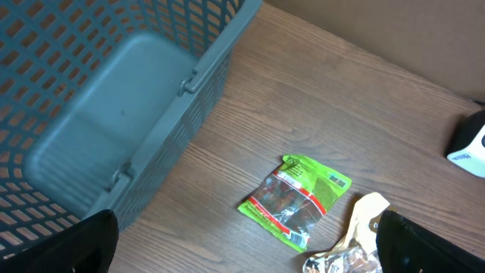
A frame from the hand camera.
> Sideways distance, fingertips to the packet located at [298, 192], in centimeters?
9.9 centimeters to the right or so.
> From where this photo was taken, how far away is the packet located at [298, 192], in centimeters?
That's 44.3 centimeters.
